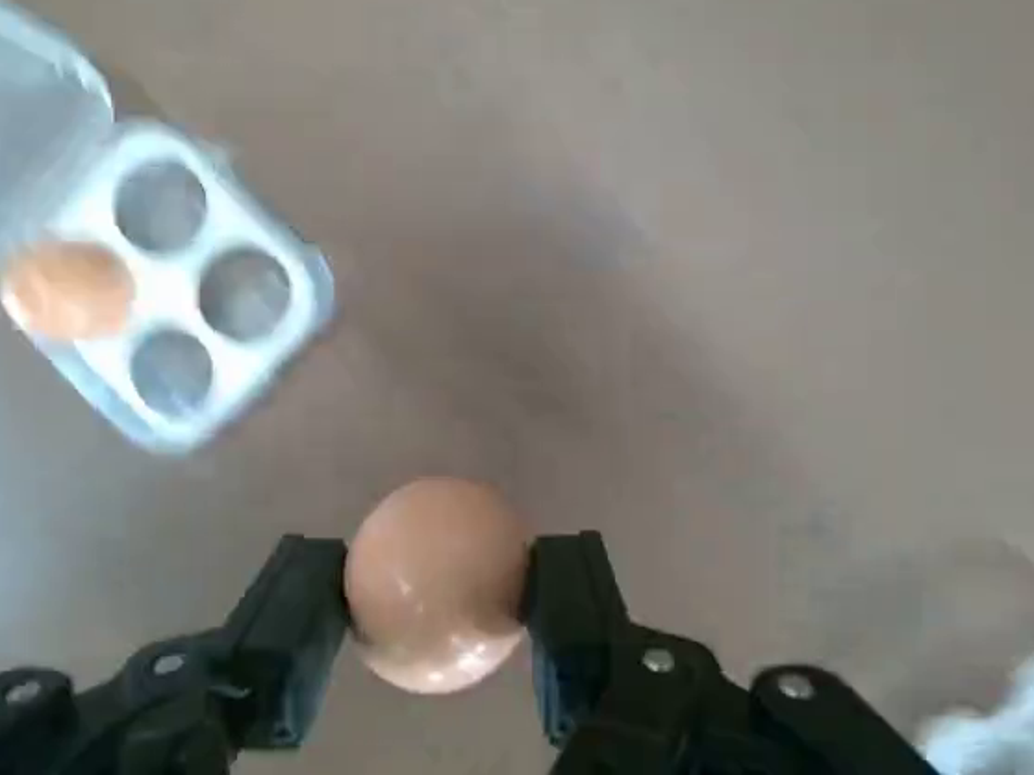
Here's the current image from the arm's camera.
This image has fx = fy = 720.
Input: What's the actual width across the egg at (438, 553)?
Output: Around 3.3 centimetres across.
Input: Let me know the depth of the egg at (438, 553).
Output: Approximately 12.8 centimetres.
